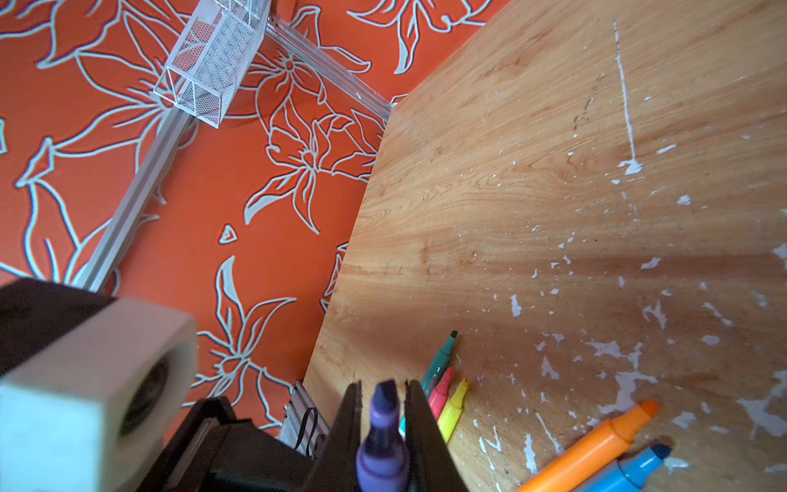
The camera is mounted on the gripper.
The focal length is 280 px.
In the image, which direction should the orange pen at (608, 441) be nudged to increase its distance from the green pen at (441, 359), right or left? Answer: right
Which direction word would guide someone correctly about where the yellow pen at (449, 417) is relative to the orange pen at (608, 441), right or left? Answer: left
Scanning the image like a line of Arabic text, which would you come to first, the blue pen at (624, 475) or the yellow pen at (449, 417)? Answer: the blue pen
A sideways reach starts at the green pen at (441, 359) and ends at the blue pen at (624, 475). Which image direction is that, right or left? Answer: right
Suppose a leash fixed at the camera lets a toy go as far as the blue pen at (624, 475) at most. Could the toy get to the green pen at (441, 359)? Answer: no
